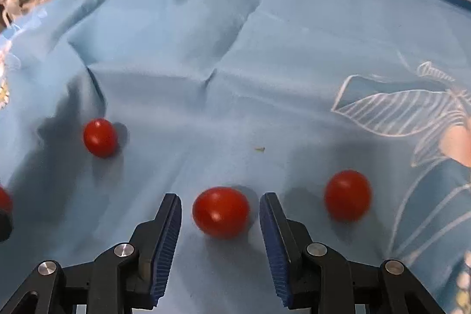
**is the bright red tomato at [220, 208] over 55mm wide**
no

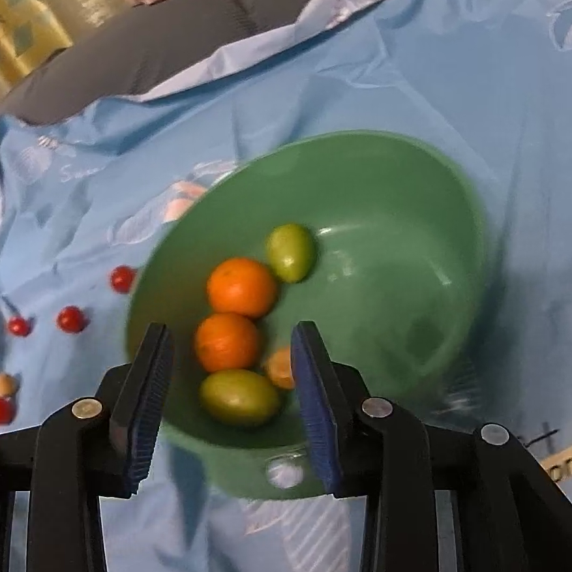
**is the green fruit at [289, 244] over 20mm wide**
yes

